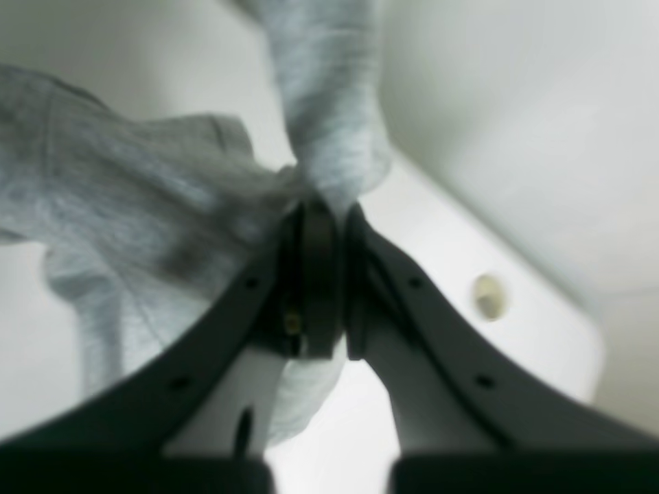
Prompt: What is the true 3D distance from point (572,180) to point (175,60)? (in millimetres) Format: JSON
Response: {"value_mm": 549}

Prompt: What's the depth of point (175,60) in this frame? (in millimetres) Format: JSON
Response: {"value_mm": 485}

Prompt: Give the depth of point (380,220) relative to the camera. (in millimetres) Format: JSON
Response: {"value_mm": 533}

